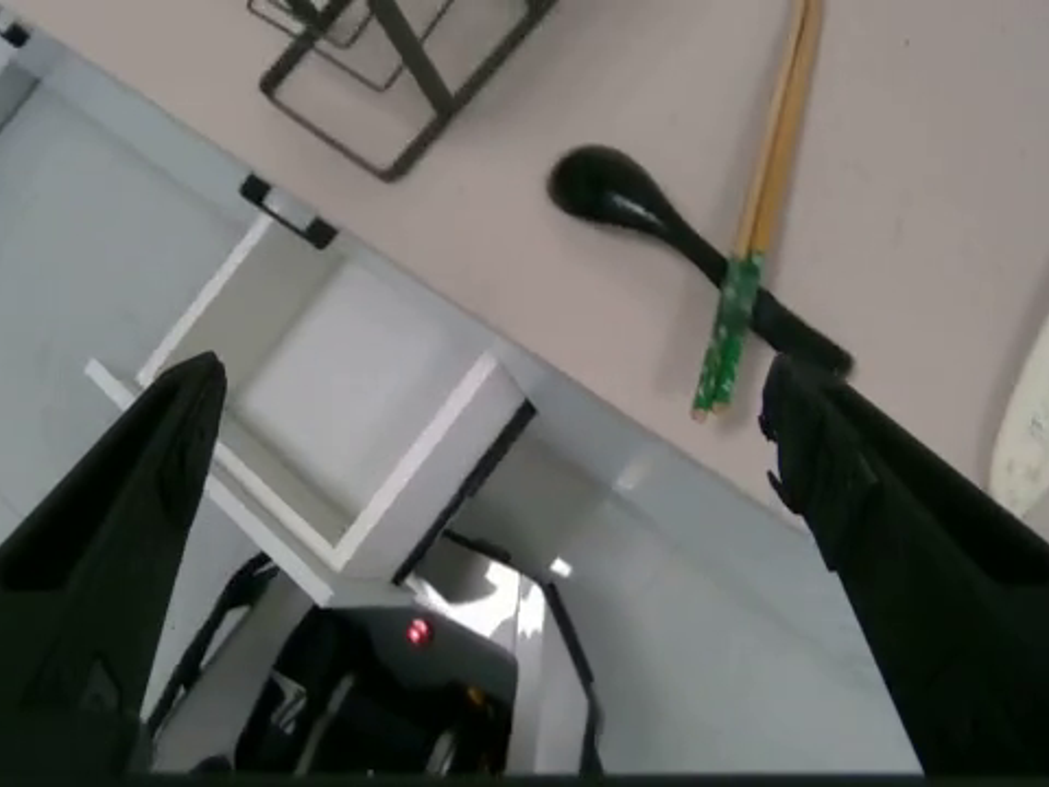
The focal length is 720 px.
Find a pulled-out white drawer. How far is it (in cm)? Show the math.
Location: (374, 394)
Opposite edges: (213, 278), (443, 509)
Span in the image = √((443 - 213)² + (509 - 278)²) = 326 px
Physical span ≈ 31.9 cm
Depth = focal length × physical span / span in the image = 720 × 31.9 / 326 = 70.5 cm
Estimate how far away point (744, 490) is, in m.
0.28
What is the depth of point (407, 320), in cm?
78.2
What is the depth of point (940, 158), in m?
0.30
